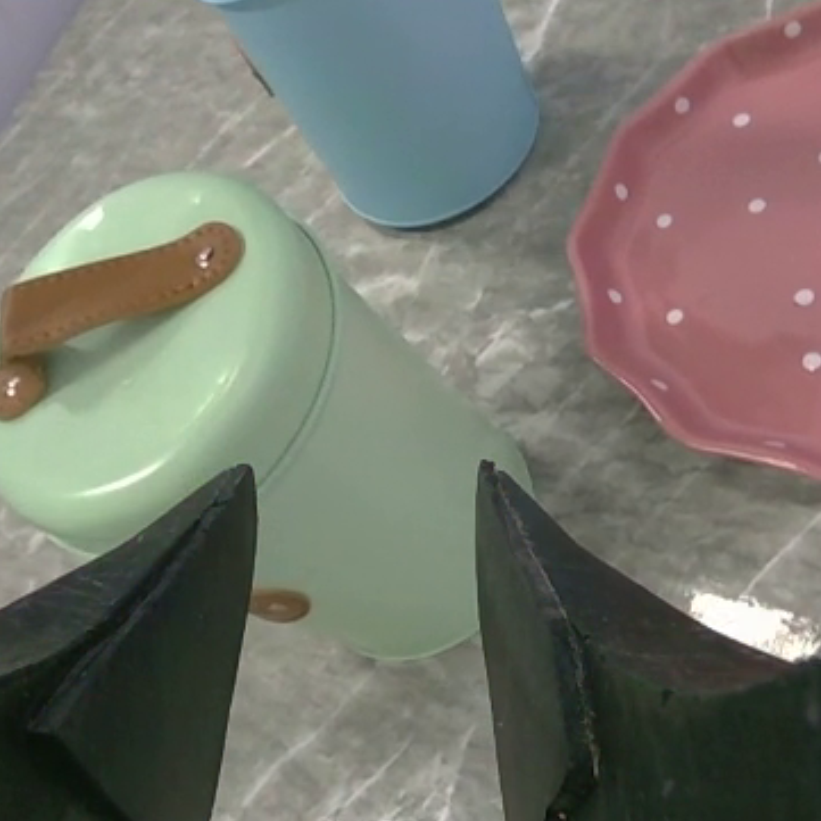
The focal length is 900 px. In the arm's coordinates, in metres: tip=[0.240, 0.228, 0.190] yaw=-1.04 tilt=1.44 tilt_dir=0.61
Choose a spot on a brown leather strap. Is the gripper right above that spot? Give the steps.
Brown leather strap: pixel (48, 310)
Spot straight below the gripper: (676, 693)
Error right in the image ≈ -0.090 m
Error up in the image ≈ 0.067 m
Image right, in the arm's axes = (cos(yaw), sin(yaw)) = (cos(-1.04), sin(-1.04)) = (0.506, -0.862)
Image up, in the arm's axes = (-sin(yaw), cos(yaw)) = (0.862, 0.506)
Move = error right × image right + error up × image up = -0.090 × (0.506, -0.862) + 0.067 × (0.862, 0.506) = (0.012, 0.111) m
New position = tip + move = (0.240, 0.228) + (0.012, 0.111) = (0.252, 0.339) m
Distance to move = √(0.012² + 0.111²) = 0.112 m
Lined up (within 0.02 m)? 0.112 ≥ 0.02, so no
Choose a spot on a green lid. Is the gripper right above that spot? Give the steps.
Green lid: pixel (171, 396)
Spot straight below the gripper: (676, 693)
Error right in the image ≈ -0.064 m
Error up in the image ≈ 0.045 m
Image right, in the arm's axes = (cos(yaw), sin(yaw)) = (cos(-1.04), sin(-1.04)) = (0.506, -0.862)
Image up, in the arm's axes = (-sin(yaw), cos(yaw)) = (0.862, 0.506)
Move = error right × image right + error up × image up = -0.064 × (0.506, -0.862) + 0.045 × (0.862, 0.506) = (0.006, 0.078) m
New position = tip + move = (0.240, 0.228) + (0.006, 0.078) = (0.246, 0.306) m
Distance to move = √(0.006² + 0.078²) = 0.078 m
Lined up (within 0.02 m)? 0.078 ≥ 0.02, so no
